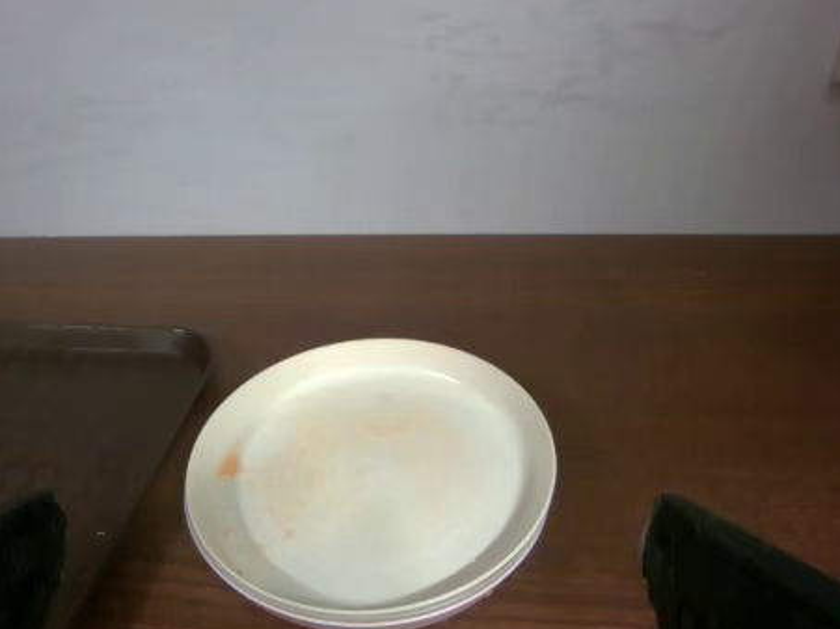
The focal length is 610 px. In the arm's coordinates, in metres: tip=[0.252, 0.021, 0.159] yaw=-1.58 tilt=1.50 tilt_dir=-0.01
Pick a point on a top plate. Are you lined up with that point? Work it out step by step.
Top plate: at (375, 469)
Where the gripper would land if lowered straight down: below the image
Offset right in the image ≈ 0.003 m
Offset up in the image ≈ 0.176 m
Image right, in the arm's axes = (cos(yaw), sin(yaw)) = (cos(-1.58), sin(-1.58)) = (-0.009, -1.000)
Image up, in the arm's axes = (-sin(yaw), cos(yaw)) = (1.000, -0.009)
Move = offset right × image right + offset up × image up = 0.003 × (-0.009, -1.000) + 0.176 × (1.000, -0.009) = (0.176, -0.005) m
Goal = tip + move = (0.252, 0.021) + (0.176, -0.005) = (0.428, 0.016) m
Distance to move = √(0.176² + (-0.005)²) = 0.176 m
Lined up (within 0.02 m)? 0.176 ≥ 0.02, so no
